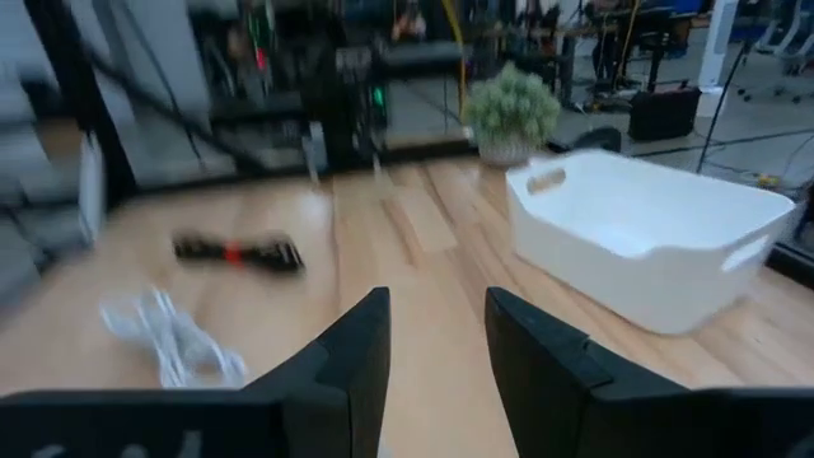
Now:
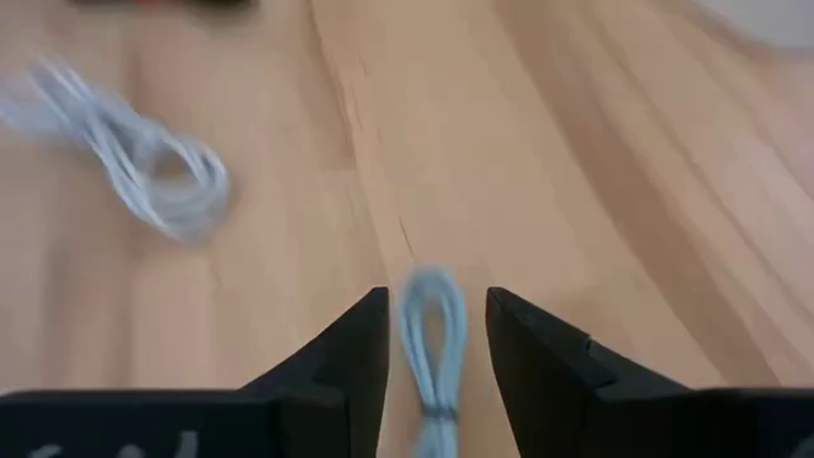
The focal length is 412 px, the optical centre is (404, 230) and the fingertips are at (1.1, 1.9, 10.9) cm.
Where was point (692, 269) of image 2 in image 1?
out of view
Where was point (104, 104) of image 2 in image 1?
[178, 318]
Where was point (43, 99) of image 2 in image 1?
[138, 313]
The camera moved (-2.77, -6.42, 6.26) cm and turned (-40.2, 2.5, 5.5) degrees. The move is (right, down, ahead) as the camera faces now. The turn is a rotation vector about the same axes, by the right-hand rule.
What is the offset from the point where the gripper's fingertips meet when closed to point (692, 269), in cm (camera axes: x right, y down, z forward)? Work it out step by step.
Same point in image 1: out of view, so can't triangulate
Depth by eye ~ 18.4 cm
Right of the camera = (x - centre x) * depth / focal length = (692 - 404) * 18.4 / 412 = 12.9 cm
Down from the camera = (y - centre y) * depth / focal length = (269 - 230) * 18.4 / 412 = 1.7 cm
From the fingertips = (right, down, depth) - fingertips = (12.9, 1.7, 18.4) - (1.1, 1.9, 10.9) = (11.8, -0.2, 7.5) cm
Between the fingers? no
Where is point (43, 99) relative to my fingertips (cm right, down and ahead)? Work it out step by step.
Same point in image 1: (138, 313)
Lens distortion: small
Without the rotation = (138, 313) rotated by (40.2, -2.5, -5.5) degrees = (79, 34)
Disparity in y = 34 - 99 = -65 px
Pixels from centre = 34 - 230 = -196 px
Depth = (focal length * move down - pixels from centre * move ahead) / disparity = (412 * (-6.42) - (-196) * 6.26) / (-65) = (-2645.04 - (-1226.96)) / (-65) = -1418.08 / (-65) = 21.8 cm
Right of the camera ~ -19.4 cm
Down from the camera ~ -7.0 cm
From the fingertips = (right, down, depth) - fingertips = (-19.4, -7.0, 21.8) - (1.1, 1.9, 10.9) = (-20.5, -8.9, 10.9) cm
Between the fingers? no
